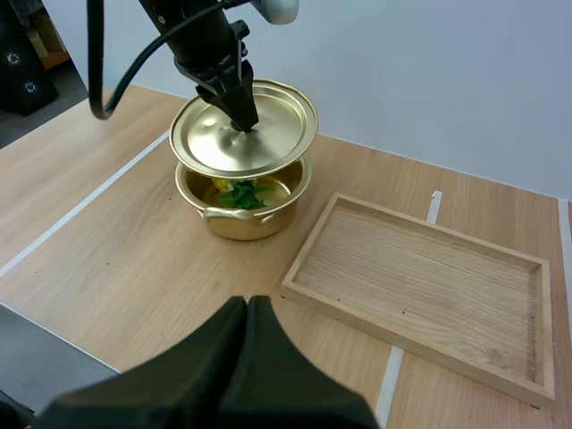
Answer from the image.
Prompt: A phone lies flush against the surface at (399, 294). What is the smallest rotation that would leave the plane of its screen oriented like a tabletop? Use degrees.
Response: 0 deg

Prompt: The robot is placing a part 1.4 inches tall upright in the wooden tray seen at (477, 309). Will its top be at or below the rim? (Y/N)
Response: N

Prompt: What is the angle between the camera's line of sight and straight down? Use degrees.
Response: 42 deg

